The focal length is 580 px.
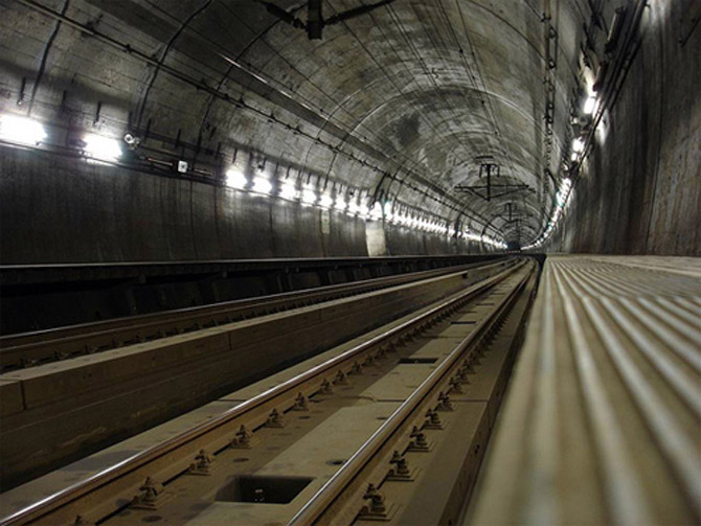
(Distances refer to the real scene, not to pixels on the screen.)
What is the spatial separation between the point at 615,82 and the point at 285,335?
8.72m

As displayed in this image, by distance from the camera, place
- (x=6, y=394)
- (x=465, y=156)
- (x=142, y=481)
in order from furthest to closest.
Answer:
(x=465, y=156) > (x=6, y=394) > (x=142, y=481)

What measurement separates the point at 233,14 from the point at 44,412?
1095 centimetres

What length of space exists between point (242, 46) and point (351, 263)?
7.50 metres

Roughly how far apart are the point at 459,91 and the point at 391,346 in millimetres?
16070

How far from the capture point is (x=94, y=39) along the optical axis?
1128 centimetres

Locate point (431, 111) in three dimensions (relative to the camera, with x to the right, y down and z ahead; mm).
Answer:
(3407, -6374, 24531)

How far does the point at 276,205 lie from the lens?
19.9m

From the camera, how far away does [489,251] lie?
252 feet

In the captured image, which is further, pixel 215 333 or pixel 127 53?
pixel 127 53

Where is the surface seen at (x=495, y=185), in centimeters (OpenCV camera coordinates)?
(1086, -580, 4375)

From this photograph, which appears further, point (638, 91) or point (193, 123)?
point (193, 123)

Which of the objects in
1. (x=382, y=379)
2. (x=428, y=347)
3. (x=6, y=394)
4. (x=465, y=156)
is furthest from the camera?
(x=465, y=156)

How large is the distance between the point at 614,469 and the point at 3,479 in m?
4.56

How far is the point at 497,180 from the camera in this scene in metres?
44.3

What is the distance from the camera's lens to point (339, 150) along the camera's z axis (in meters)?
22.5

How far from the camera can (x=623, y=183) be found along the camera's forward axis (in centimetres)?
1260

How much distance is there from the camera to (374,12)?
49.7 ft

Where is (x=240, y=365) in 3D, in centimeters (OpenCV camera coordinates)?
(-142, 131, 748)

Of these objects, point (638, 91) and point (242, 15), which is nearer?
point (638, 91)

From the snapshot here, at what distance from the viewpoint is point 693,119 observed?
735 centimetres

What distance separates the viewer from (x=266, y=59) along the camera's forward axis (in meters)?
15.4

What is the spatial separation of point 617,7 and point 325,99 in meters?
10.8
